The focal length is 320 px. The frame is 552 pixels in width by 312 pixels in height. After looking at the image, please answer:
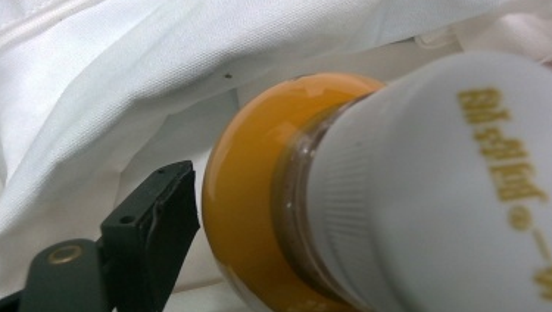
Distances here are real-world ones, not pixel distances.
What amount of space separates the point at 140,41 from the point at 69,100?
0.03m

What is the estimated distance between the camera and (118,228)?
72mm

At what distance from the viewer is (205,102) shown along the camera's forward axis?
193mm

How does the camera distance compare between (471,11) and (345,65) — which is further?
(345,65)

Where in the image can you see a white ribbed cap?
(461, 189)

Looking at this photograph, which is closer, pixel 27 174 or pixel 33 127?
pixel 27 174

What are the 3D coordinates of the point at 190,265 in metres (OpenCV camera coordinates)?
(-0.049, 0.063, 0.182)

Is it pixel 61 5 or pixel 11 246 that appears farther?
pixel 61 5

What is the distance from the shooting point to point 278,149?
0.08 metres

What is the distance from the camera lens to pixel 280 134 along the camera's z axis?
8.1cm

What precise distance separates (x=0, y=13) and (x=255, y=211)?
0.504 ft

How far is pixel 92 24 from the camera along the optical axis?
0.16 meters

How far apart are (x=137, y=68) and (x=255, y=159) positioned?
59 mm

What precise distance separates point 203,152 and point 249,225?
117 mm

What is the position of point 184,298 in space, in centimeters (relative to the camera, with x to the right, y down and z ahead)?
(-4.4, 6.8, 15.2)

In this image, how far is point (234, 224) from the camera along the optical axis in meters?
0.08

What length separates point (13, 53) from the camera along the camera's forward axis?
15.2 cm

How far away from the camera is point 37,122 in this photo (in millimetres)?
147
